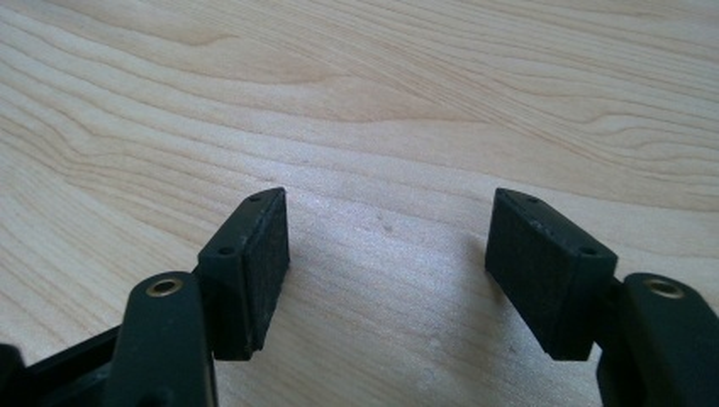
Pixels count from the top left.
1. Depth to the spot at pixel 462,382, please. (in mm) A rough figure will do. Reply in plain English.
I'd say 92 millimeters.
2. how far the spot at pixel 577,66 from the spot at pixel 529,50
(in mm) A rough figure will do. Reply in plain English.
Roughly 20 millimeters.
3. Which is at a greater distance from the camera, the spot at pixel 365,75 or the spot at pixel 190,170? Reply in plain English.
The spot at pixel 365,75 is farther.
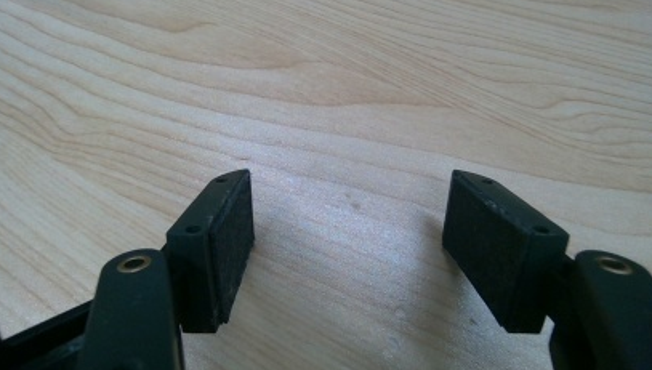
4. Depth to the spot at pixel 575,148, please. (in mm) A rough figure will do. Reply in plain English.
I'd say 126 millimeters.
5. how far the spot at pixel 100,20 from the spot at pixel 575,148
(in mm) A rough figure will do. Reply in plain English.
Roughly 206 millimeters.
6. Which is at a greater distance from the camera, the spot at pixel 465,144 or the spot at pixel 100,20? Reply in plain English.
The spot at pixel 100,20 is farther.
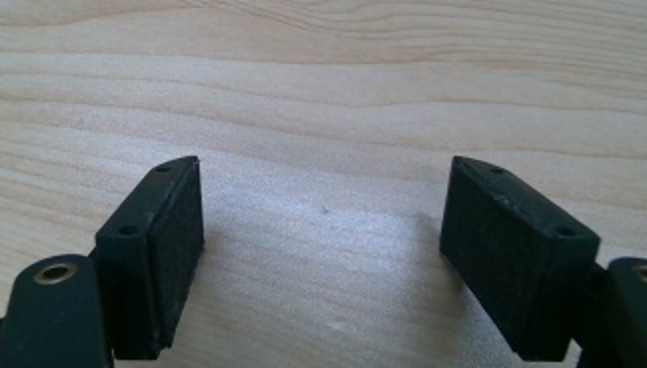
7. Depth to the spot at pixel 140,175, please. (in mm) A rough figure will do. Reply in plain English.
I'd say 113 millimeters.
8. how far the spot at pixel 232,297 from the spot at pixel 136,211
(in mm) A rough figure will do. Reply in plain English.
Roughly 40 millimeters.
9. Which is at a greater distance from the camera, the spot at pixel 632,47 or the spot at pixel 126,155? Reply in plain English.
The spot at pixel 632,47 is farther.
